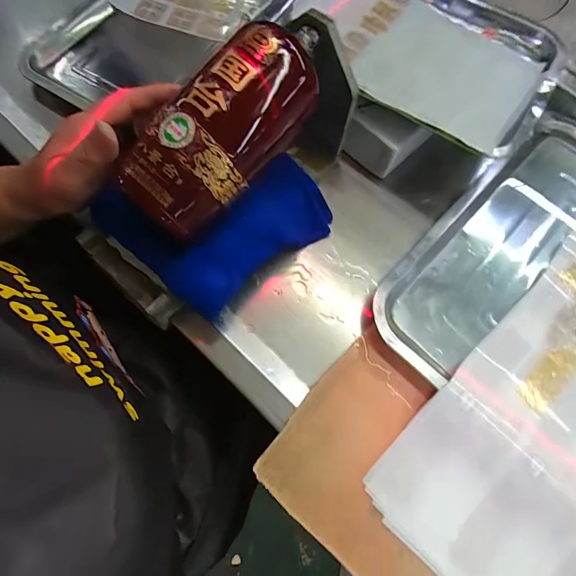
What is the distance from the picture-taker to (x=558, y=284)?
1.139 feet

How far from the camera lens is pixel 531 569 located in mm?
258

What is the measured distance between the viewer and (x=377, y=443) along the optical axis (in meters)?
0.28

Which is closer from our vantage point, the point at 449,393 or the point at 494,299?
the point at 449,393

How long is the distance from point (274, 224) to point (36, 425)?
227mm

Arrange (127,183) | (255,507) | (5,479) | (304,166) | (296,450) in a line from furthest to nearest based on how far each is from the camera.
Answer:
1. (255,507)
2. (304,166)
3. (296,450)
4. (127,183)
5. (5,479)

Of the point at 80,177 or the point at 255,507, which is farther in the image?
the point at 255,507

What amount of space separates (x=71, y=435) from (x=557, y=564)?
0.34 meters

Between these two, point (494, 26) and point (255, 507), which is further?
point (255, 507)

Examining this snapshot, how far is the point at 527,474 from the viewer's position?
0.28 metres

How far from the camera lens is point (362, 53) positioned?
0.36 m

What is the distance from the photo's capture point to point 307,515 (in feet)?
0.87

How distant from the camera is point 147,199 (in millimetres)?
249

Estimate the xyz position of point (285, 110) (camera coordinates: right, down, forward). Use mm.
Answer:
(-2, -147, 296)

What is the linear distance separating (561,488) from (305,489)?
7.64 inches

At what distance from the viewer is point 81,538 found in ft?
0.54

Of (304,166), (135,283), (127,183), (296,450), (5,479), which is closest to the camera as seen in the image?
(5,479)

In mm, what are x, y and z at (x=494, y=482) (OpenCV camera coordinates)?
(158, 149, 274)

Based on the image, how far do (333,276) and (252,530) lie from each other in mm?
805

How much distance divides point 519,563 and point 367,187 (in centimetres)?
34.1

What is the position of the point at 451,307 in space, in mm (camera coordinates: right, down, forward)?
(153, 18, 335)

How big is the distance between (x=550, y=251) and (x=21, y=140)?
550mm

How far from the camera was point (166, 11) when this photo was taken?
1.461 ft
